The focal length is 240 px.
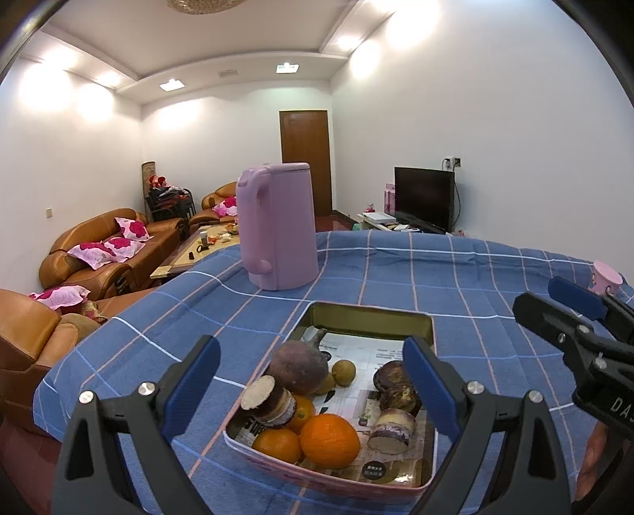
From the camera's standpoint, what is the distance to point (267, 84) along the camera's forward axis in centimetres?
337.0

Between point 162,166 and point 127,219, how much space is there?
165.8 centimetres

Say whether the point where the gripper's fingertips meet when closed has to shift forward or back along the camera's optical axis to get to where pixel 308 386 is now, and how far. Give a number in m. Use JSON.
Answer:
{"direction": "forward", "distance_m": 0.047}

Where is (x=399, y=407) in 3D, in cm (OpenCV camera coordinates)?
(7.3, 11.1, 16.5)

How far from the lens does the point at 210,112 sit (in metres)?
3.348

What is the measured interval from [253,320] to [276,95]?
4536 millimetres

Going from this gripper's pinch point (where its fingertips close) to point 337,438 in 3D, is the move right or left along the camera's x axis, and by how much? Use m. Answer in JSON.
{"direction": "right", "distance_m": 0.019}

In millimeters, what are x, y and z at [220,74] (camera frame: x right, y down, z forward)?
(-1459, -3211, 2787)

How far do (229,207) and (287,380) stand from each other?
11.285 feet

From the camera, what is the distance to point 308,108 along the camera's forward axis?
12.118ft

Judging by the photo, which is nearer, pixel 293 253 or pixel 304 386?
pixel 304 386

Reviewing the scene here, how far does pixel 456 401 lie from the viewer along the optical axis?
0.061 meters

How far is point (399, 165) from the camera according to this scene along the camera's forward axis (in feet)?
7.290

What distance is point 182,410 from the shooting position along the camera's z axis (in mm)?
67

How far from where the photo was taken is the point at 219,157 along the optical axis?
369.9 centimetres

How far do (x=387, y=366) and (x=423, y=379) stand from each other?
14.1 centimetres

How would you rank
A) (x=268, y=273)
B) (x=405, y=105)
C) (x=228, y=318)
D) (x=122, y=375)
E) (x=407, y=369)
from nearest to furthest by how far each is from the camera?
1. (x=407, y=369)
2. (x=122, y=375)
3. (x=228, y=318)
4. (x=268, y=273)
5. (x=405, y=105)

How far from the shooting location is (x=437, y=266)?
432mm

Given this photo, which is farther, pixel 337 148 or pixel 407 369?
pixel 337 148

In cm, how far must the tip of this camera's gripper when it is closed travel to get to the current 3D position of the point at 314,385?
7.6

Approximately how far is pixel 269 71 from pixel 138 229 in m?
3.213

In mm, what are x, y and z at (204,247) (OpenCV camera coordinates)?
(-821, -187, 1758)

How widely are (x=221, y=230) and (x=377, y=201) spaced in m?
1.887

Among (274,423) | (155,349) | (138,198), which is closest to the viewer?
(274,423)

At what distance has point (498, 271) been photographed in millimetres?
387

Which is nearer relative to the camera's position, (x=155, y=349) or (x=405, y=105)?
(x=155, y=349)

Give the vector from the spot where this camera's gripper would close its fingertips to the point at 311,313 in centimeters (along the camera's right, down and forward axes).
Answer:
(0.2, 1.9, 17.1)
